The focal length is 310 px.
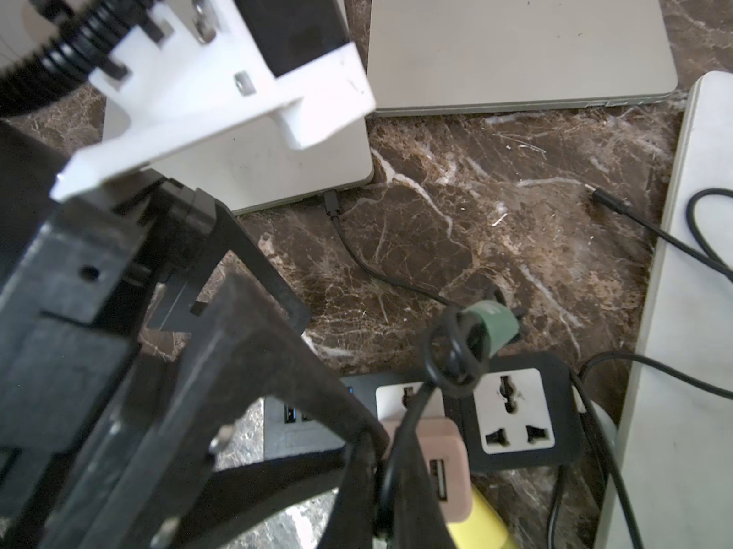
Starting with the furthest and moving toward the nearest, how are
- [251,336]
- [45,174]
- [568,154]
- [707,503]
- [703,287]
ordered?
[568,154] → [703,287] → [707,503] → [45,174] → [251,336]

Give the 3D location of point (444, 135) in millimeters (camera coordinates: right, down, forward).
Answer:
(58, -96, 225)

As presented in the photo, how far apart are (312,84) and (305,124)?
0.43 inches

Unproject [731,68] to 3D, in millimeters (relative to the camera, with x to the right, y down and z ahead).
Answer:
(257, -136, 201)

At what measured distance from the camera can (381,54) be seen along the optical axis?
235 mm

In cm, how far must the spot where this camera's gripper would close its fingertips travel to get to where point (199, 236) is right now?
9.1

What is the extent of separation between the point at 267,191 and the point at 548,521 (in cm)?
25.0

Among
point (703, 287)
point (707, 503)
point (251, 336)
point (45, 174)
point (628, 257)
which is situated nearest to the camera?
point (251, 336)

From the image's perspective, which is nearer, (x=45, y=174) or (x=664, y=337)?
(x=45, y=174)

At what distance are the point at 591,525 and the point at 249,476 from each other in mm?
178

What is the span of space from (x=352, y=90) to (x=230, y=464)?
20.4 centimetres

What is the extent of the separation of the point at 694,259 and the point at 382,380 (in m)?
0.186

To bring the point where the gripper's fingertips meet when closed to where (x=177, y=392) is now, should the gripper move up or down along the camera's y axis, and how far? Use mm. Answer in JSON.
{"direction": "up", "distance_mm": 31}

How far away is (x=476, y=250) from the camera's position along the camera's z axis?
0.654 feet

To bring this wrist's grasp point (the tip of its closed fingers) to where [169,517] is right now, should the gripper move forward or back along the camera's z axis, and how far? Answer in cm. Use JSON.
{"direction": "back", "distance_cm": 3.4}

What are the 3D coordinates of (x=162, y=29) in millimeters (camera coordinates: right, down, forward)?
(-55, -62, 87)

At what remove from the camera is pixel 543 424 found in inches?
5.60

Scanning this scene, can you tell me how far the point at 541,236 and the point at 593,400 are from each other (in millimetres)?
94

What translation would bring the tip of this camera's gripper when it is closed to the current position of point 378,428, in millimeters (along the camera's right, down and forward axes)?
(-2, -5, 3)

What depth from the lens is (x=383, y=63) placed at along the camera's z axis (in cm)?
23.3

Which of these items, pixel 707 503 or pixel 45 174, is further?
pixel 707 503

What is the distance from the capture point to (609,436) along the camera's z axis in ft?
0.526

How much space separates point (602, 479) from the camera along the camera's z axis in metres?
0.157

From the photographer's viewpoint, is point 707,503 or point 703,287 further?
point 703,287

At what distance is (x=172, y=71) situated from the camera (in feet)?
0.296

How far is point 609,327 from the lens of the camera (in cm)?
17.5

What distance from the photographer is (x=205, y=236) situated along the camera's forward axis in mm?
113
